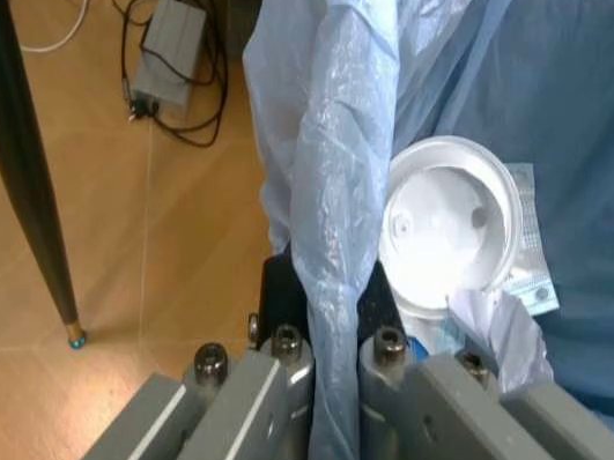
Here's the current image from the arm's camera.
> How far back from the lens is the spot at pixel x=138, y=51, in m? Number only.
1.015
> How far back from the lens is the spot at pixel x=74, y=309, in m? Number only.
0.649
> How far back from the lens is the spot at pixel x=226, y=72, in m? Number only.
1.074
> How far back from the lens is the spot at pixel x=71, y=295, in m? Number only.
0.608
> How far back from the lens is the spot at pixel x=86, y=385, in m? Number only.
0.729
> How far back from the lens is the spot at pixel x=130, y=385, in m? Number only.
0.752
